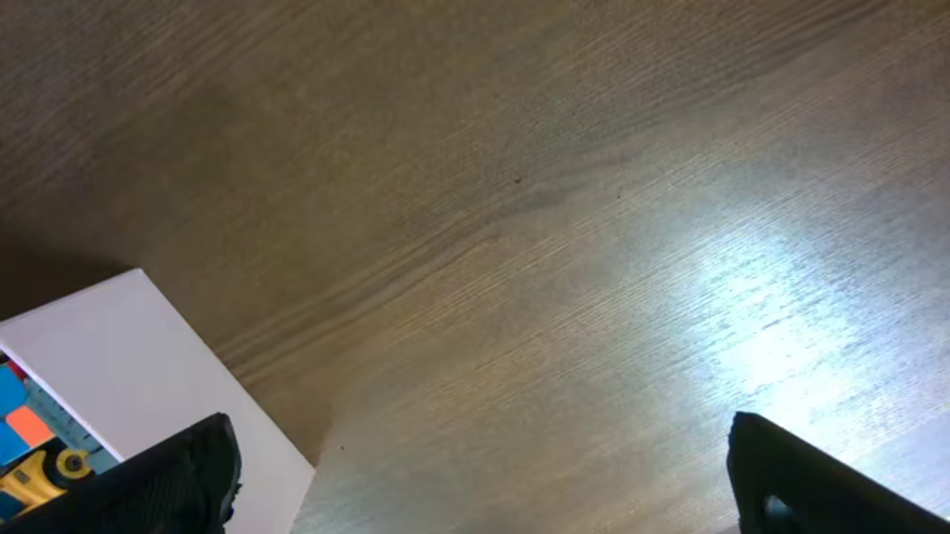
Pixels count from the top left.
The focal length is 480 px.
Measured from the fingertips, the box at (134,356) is 26.6 centimeters away.
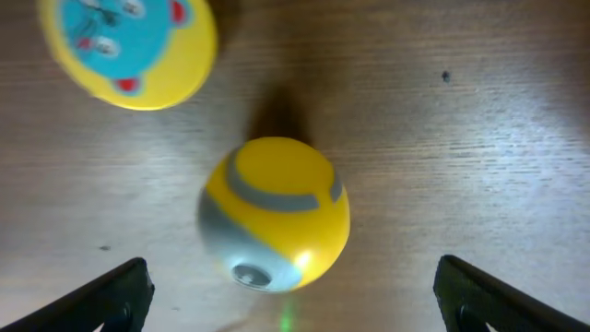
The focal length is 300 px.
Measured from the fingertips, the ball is 2.0 centimeters away.
